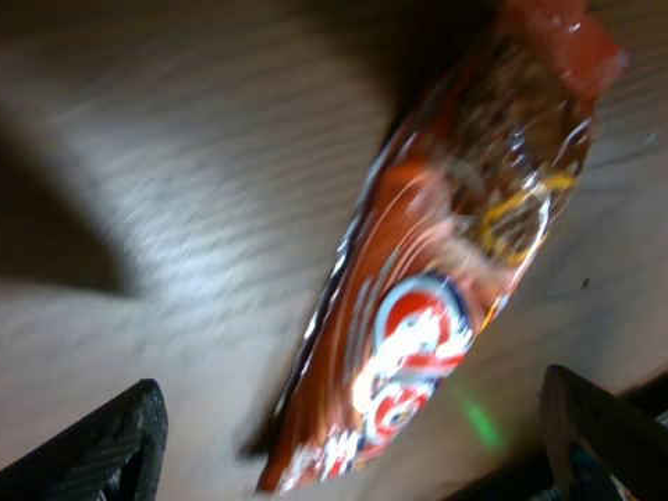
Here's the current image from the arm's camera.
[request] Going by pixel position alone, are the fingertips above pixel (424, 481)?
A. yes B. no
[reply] A
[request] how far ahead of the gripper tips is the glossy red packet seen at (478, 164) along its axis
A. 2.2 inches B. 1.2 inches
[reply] B
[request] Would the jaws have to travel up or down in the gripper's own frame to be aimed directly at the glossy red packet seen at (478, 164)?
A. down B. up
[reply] B
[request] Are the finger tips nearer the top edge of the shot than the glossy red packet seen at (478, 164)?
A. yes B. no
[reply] B
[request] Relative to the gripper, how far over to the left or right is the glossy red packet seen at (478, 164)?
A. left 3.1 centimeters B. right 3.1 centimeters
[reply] B
